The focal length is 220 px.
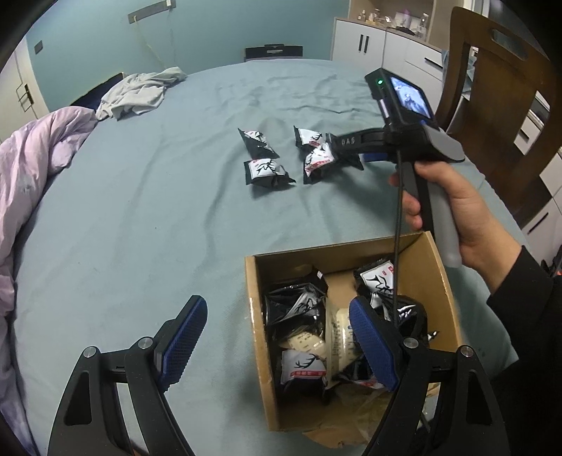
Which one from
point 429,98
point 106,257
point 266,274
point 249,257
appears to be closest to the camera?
point 249,257

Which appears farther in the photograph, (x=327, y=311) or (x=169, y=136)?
(x=169, y=136)

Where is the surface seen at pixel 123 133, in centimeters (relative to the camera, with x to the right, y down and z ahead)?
(-39.5, -26.9, 39.6)

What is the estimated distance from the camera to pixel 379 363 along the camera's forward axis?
7.2 centimetres

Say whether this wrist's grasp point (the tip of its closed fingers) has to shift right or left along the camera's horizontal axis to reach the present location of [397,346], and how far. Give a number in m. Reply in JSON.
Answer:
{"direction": "right", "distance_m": 0.048}

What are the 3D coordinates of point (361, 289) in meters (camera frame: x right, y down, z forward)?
(0.086, 0.053, 0.212)

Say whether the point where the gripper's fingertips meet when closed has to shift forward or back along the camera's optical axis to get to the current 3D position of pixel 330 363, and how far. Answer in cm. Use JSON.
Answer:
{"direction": "forward", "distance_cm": 2.6}

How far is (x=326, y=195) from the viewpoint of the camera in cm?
29.0

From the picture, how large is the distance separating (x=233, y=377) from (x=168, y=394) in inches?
3.07

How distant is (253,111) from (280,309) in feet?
1.358

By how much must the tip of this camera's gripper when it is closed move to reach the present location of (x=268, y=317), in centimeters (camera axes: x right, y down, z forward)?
(-0.7, 2.1, 1.9)

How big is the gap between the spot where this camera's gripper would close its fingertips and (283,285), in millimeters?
36

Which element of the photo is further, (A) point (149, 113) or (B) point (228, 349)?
(A) point (149, 113)

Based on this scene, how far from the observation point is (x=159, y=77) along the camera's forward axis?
1.597 feet

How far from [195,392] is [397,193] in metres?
0.375

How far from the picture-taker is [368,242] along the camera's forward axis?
7.03 inches

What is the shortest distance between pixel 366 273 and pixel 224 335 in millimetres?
157

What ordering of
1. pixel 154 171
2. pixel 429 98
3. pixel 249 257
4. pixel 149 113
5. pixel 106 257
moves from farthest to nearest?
pixel 429 98, pixel 149 113, pixel 154 171, pixel 106 257, pixel 249 257

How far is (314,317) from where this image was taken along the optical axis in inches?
6.86

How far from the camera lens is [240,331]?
0.663ft

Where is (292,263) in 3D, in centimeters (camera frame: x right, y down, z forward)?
(1.1, 2.0, 18.1)

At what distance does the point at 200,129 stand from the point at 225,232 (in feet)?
0.844

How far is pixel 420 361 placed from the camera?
0.059 meters

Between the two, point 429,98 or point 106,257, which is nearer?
point 106,257

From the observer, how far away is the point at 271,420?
4.16 inches

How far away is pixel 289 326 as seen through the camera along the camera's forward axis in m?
0.182

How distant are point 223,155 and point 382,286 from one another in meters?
0.298
